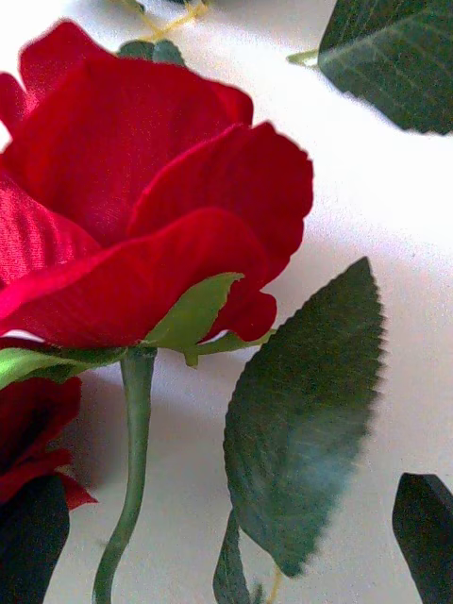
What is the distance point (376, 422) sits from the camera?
0.428 ft

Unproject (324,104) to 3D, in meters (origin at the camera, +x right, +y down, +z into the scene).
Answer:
(0.041, -0.079, 0.147)

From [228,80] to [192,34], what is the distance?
0.087ft

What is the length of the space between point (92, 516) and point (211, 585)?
48 millimetres

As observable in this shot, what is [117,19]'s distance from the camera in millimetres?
156

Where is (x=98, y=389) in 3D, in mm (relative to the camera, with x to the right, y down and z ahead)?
(-45, 32, 137)

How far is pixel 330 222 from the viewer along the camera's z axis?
0.140 m

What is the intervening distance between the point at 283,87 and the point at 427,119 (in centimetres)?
5.7

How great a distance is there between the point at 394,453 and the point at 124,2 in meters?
0.210

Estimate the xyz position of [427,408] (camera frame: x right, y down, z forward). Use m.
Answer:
(0.073, 0.037, 0.130)

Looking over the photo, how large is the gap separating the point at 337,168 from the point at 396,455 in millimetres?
108

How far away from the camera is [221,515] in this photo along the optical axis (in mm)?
129

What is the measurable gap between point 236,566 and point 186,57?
0.644ft

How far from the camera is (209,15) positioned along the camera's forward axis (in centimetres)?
15.4

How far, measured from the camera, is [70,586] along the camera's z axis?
12.9cm

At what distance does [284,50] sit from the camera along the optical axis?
0.151 meters

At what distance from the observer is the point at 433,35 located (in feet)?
0.427

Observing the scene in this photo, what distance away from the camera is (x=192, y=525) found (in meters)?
0.129
